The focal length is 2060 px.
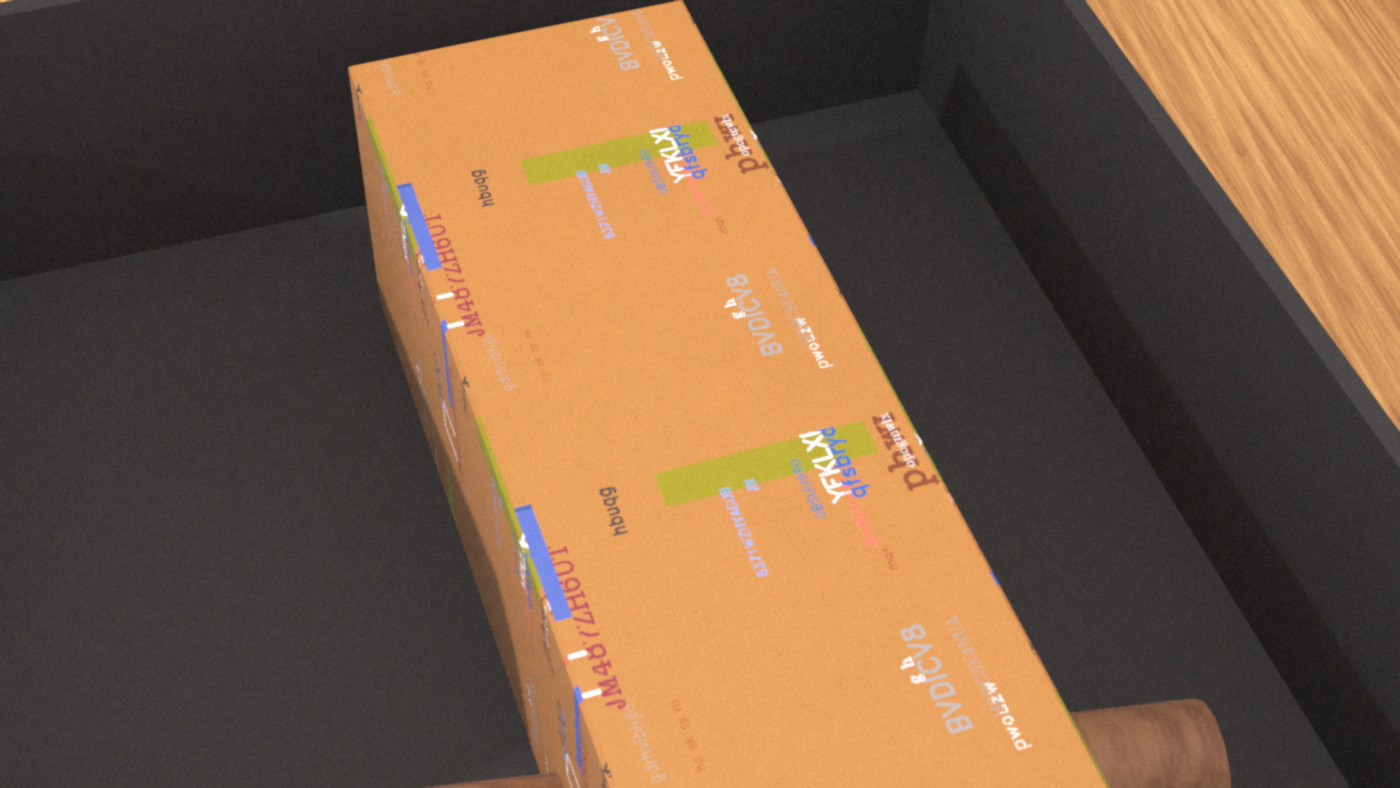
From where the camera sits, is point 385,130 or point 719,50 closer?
point 385,130

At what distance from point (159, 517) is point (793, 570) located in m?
0.156

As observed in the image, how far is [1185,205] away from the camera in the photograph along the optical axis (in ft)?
1.304

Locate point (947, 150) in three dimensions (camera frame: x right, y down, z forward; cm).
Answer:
(6.1, -6.0, 50.4)

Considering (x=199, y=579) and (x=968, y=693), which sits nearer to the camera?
(x=968, y=693)

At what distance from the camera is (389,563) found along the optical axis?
1.370 feet

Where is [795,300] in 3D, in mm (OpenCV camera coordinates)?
(17, -17, 373)

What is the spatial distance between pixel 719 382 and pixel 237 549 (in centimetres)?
11.9

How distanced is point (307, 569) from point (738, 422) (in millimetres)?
111

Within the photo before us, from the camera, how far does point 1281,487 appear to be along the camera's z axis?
1.269 feet

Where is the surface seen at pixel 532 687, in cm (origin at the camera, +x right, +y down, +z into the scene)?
(-3.0, 5.2, 36.6)

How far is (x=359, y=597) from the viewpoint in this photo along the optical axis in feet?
1.351

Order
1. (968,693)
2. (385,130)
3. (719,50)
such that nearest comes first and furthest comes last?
1. (968,693)
2. (385,130)
3. (719,50)

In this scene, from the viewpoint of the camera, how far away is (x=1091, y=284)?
447mm

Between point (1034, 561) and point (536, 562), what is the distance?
130mm

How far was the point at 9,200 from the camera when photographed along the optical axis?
45.1 centimetres

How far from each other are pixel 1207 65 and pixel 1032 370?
0.124 m

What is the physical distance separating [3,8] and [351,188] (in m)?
0.092

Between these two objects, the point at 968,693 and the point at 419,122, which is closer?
the point at 968,693

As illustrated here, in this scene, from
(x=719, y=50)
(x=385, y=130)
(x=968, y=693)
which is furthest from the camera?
(x=719, y=50)

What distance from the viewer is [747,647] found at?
0.323 m

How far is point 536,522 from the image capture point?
33.8 centimetres

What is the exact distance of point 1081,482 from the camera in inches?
17.15
